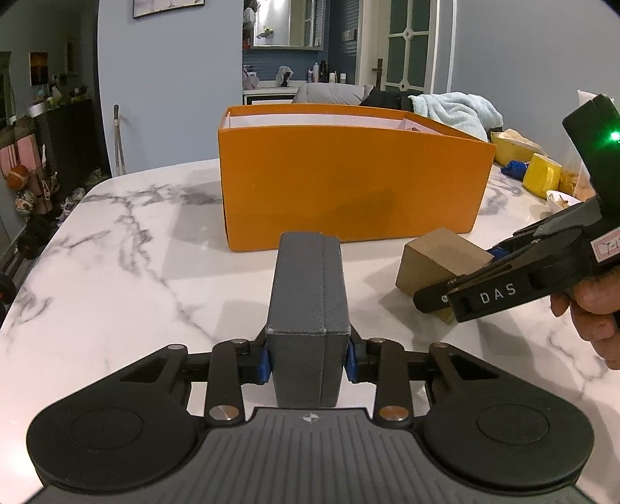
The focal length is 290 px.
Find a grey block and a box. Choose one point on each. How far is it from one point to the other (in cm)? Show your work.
Grey block: at (309, 324), depth ≈ 10.6 cm
Box: at (352, 174), depth ≈ 24.8 cm
Difference across the image ≈ 10.7 cm
Depth difference = 24.8 − 10.6 = 14.2 cm
Straight-line distance = √(difference across the image² + depth difference²) = √(10.7² + 14.2²) = 17.8 cm
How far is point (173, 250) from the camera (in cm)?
27.3
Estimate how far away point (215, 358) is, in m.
0.09
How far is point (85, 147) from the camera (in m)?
2.33
